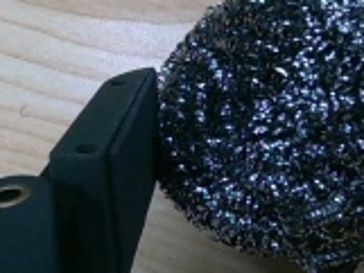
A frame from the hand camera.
Judging by eye, the point at x=213, y=98 is 3.6 inches from the camera.
Between the point at x=206, y=98 and the point at x=209, y=262, the distance is 2.0 inches.
A straight line from the point at x=317, y=242 to the point at x=103, y=73 would be 3.5 inches long.
